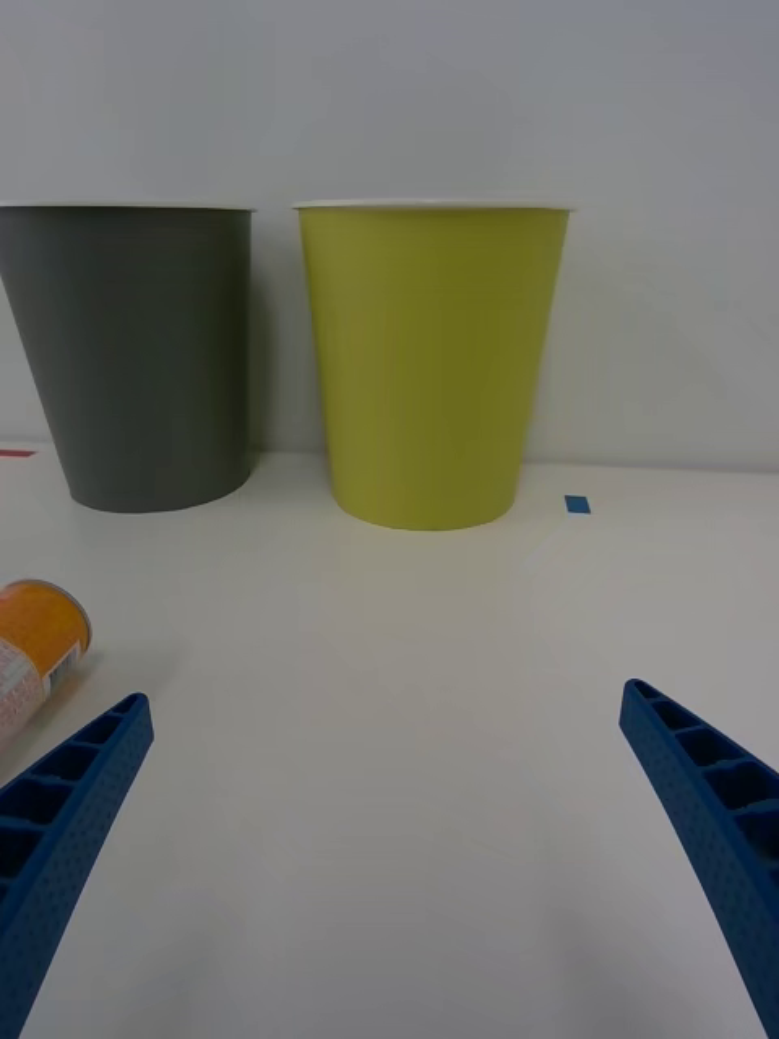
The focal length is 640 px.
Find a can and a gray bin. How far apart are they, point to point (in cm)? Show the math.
Can: at (41, 637), depth ≈ 29.1 cm
Gray bin: at (137, 351), depth ≈ 46.0 cm
Gap in the image plane ≈ 17.8 cm
Depth gap = 46.0 − 29.1 = 16.9 cm
Straight-line distance = √(gap in the image plane² + depth gap²) = √(17.8² + 16.9²) = 24.5 cm
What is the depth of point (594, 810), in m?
0.256
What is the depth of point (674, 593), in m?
0.413
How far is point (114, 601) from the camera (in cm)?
39.7
